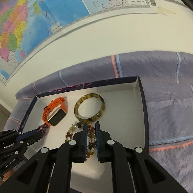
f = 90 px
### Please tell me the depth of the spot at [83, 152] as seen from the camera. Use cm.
6.6 centimeters

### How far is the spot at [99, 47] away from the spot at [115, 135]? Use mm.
192 millimeters

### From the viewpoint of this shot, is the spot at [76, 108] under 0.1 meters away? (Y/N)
N

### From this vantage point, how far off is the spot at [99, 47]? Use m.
0.198 meters

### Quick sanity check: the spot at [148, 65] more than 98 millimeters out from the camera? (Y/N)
Y

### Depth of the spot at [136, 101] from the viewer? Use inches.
5.8 inches

